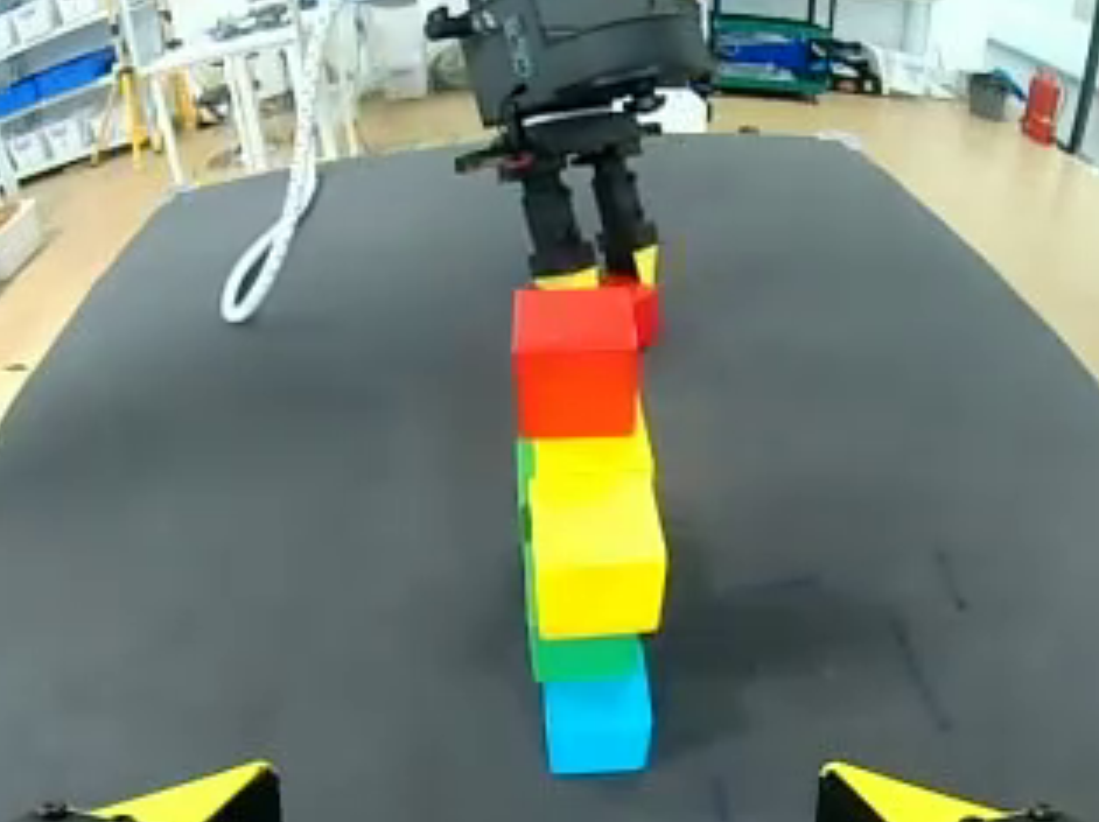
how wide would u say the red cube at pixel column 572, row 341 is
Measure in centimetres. 3.0 centimetres
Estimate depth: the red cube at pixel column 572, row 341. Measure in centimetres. 17.7 centimetres
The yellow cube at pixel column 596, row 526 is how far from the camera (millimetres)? 175 millimetres
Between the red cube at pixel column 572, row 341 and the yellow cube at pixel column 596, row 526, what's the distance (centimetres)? 4.6 centimetres
